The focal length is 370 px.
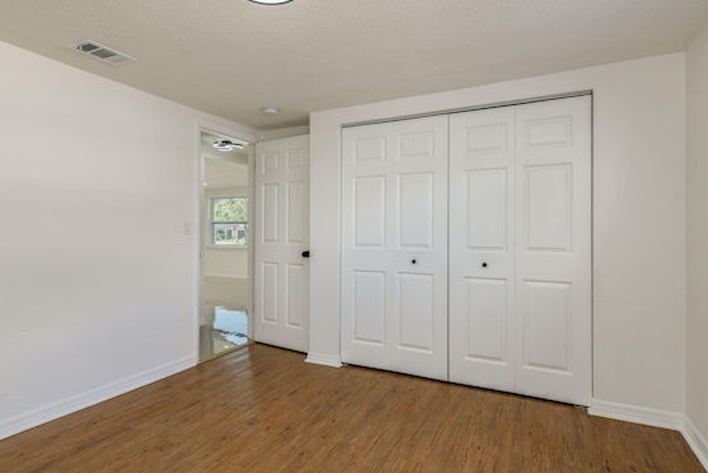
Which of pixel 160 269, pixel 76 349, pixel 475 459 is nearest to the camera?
pixel 475 459

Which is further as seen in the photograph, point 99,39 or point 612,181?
point 612,181

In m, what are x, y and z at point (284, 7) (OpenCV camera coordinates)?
(-0.35, -1.15, 1.82)

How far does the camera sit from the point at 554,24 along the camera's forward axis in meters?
2.05

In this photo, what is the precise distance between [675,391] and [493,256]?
4.37 feet

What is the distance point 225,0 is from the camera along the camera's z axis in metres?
1.75

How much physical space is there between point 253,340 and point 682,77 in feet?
13.9

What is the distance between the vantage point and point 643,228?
2.49 m

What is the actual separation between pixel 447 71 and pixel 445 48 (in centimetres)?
36

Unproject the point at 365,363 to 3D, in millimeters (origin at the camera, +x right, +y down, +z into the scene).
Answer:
(96, 1151, 3433)

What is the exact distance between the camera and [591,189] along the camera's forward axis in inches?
104

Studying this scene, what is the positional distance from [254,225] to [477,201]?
2386mm

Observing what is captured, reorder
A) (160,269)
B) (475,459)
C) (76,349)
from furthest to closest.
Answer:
(160,269) > (76,349) > (475,459)

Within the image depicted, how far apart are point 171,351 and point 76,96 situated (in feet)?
6.96

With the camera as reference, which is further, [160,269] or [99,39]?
[160,269]

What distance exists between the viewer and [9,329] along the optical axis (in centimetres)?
218

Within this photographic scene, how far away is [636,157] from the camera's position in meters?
2.51

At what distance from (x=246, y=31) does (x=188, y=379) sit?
269 cm

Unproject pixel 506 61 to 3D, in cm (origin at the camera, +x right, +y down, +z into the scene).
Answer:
(101, -117, 250)

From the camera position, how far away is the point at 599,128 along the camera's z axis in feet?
8.51

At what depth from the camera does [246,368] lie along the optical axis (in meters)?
3.36

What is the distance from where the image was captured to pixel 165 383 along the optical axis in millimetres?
3010
